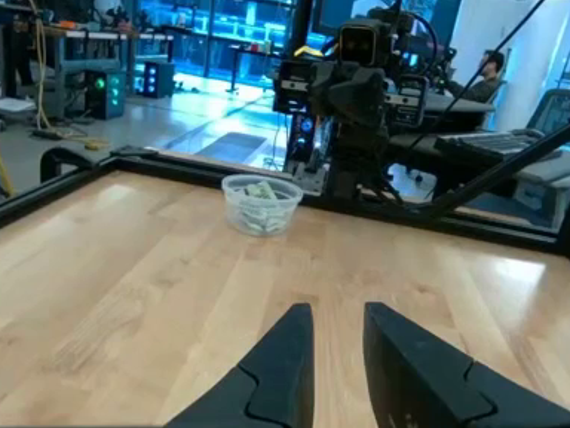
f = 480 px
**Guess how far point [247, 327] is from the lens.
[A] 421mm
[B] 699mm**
A

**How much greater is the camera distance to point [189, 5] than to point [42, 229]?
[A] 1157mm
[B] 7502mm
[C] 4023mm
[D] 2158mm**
C

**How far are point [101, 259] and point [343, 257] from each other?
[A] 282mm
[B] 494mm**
A

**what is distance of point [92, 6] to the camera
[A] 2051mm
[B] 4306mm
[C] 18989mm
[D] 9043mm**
B

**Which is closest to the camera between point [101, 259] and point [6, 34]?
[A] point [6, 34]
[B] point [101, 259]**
B

